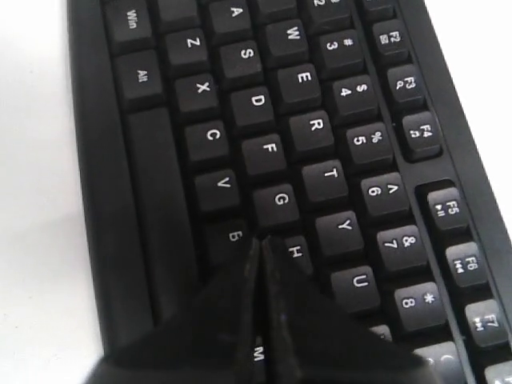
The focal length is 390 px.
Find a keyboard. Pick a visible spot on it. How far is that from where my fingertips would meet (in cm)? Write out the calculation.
Where the fingertips would meet: pixel (260, 286), depth ≈ 12.0 cm
Keyboard: pixel (302, 122), depth ≈ 14.4 cm
Ahead = object depth - fingertip depth = 14.4 - 12.0 = 2.4 cm
Right of the fingertips ≈ 1.6 cm
Down from the fingertips ≈ -5.3 cm
Straight-line distance = √(ahead² + right² + down²) = √(2.4² + 1.6² + (-5.3)²) = 6.0 cm
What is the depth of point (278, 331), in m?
0.067
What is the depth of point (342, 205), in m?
0.140
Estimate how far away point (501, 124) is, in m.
0.162
